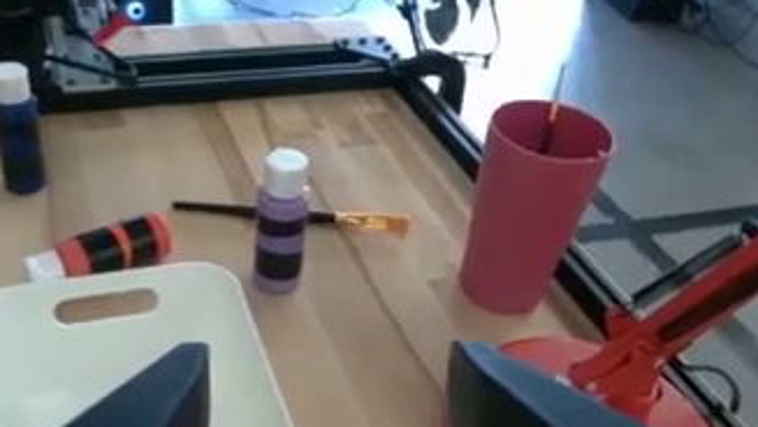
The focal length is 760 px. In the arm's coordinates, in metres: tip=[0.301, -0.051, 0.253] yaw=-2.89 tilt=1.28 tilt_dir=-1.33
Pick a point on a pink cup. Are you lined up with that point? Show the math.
Pink cup: at (538, 184)
Going straight down, the gripper lands: below the image
Offset right in the image ≈ 0.150 m
Offset up in the image ≈ 0.307 m
Image right, in the arm's axes = (cos(yaw), sin(yaw)) = (cos(-2.89), sin(-2.89)) = (-0.969, -0.249)
Image up, in the arm's axes = (-sin(yaw), cos(yaw)) = (0.249, -0.969)
Move = offset right × image right + offset up × image up = 0.150 × (-0.969, -0.249) + 0.307 × (0.249, -0.969) = (-0.069, -0.335) m
Target = tip + move = (0.301, -0.051) + (-0.069, -0.335) = (0.232, -0.386) m
Length of the move = √((-0.069)² + (-0.335)²) = 0.342 m
Lined up (within 0.02 m)? 0.342 ≥ 0.02, so no
